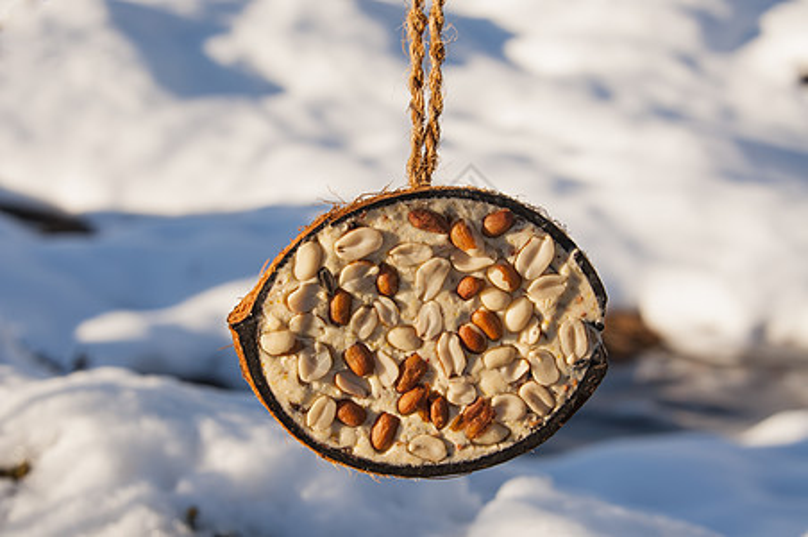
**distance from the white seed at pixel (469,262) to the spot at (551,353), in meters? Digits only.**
0.04

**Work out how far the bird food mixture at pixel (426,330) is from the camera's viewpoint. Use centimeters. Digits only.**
37

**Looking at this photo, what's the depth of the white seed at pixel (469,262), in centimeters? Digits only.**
37

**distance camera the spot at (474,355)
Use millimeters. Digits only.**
379

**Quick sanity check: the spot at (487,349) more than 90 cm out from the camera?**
No

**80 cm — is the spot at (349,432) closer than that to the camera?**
Yes

